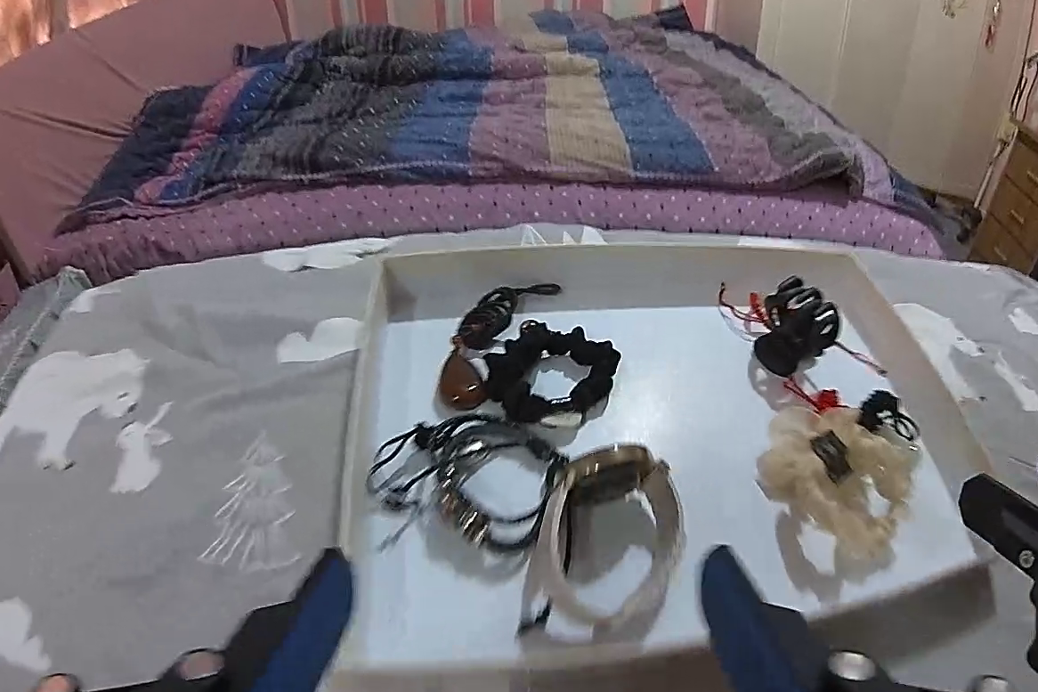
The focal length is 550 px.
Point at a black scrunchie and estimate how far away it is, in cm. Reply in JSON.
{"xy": [535, 343], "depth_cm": 29.6}
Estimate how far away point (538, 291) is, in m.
0.333
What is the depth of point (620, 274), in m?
0.330
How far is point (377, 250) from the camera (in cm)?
37.9
